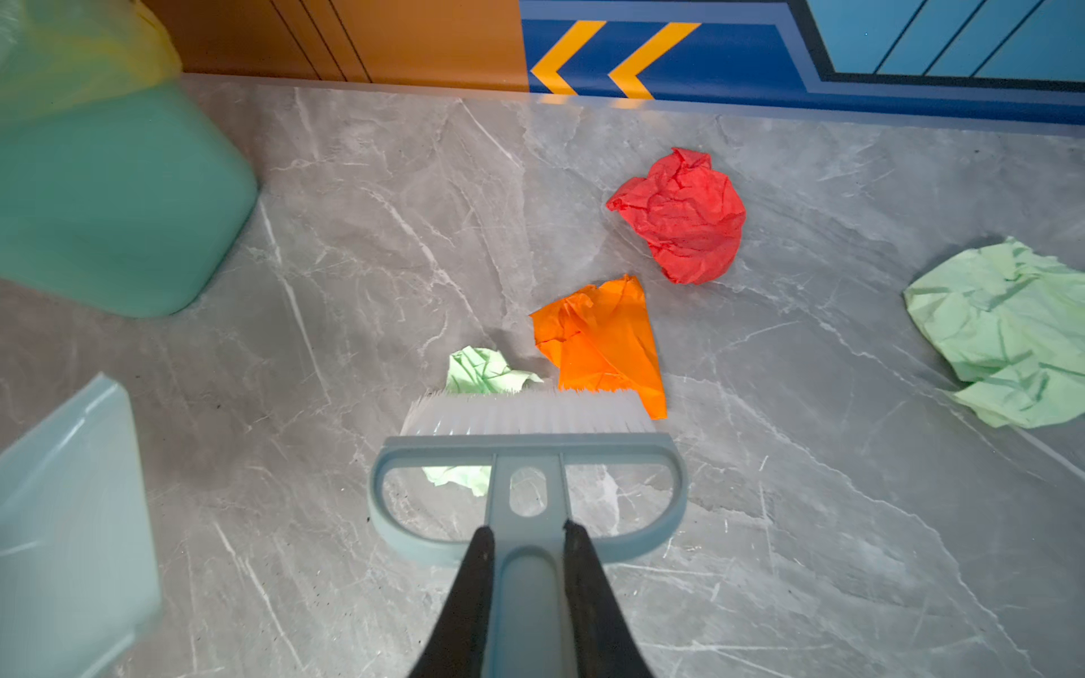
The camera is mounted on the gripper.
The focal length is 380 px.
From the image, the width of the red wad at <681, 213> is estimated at 9.7cm.
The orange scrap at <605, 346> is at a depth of 28.8cm.
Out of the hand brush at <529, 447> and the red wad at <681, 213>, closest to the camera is the hand brush.
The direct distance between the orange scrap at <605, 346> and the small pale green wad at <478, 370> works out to 9.8cm.
